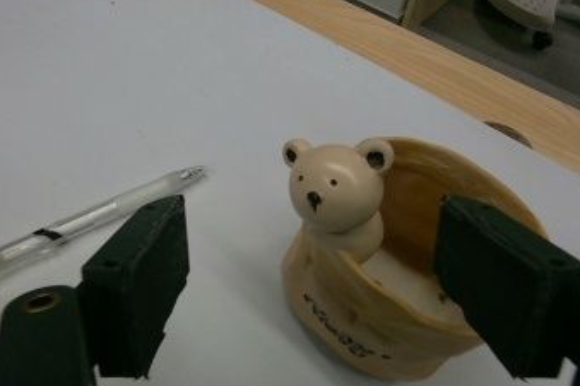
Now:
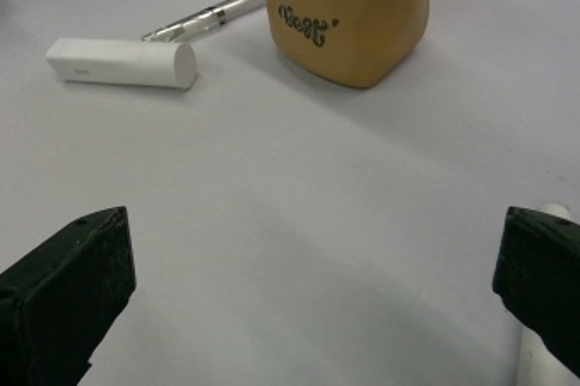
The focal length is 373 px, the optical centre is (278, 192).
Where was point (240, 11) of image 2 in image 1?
[86, 229]
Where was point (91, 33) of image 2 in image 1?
out of view
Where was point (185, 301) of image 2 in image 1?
out of view
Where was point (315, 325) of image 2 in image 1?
out of view
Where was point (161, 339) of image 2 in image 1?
out of view
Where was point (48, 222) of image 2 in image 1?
out of view
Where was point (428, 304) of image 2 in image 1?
out of view
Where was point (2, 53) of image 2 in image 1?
out of view
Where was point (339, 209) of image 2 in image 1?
out of view
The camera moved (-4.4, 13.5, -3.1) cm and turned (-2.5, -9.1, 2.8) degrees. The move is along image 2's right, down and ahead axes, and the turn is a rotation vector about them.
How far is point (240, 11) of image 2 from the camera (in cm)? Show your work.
Same point in image 1: (86, 229)
Lens distortion: small
Without the rotation = (86, 229) rotated by (2.5, 9.1, -2.8) degrees = (158, 218)
Parallax in y = 218 - 11 = 207 px
Pixels from centre = 218 - 192 = 26 px
Depth = (focal length · move down - pixels from centre · move ahead) / parallax = (373 · 13.5 - 26 · (-3.1)) / 207 = (5035.5 - (-80.6)) / 207 = 5116.1 / 207 = 24.7 cm
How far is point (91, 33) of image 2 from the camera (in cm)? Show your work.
Same point in image 1: out of view, so can't triangulate
Depth by eye ≈ 26.0 cm
